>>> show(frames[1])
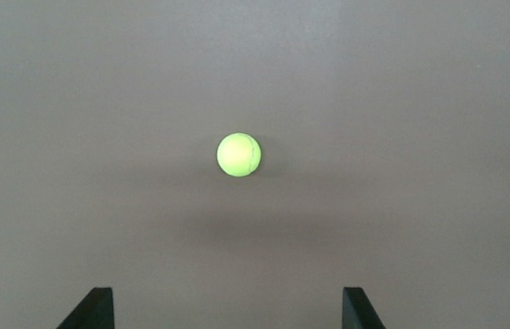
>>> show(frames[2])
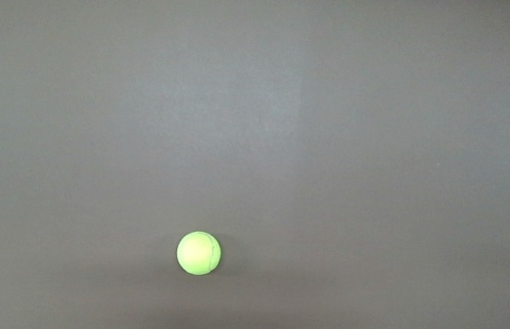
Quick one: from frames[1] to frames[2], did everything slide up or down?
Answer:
down
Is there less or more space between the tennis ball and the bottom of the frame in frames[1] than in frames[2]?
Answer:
more
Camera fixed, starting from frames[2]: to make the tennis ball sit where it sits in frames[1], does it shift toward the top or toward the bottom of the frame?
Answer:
toward the top
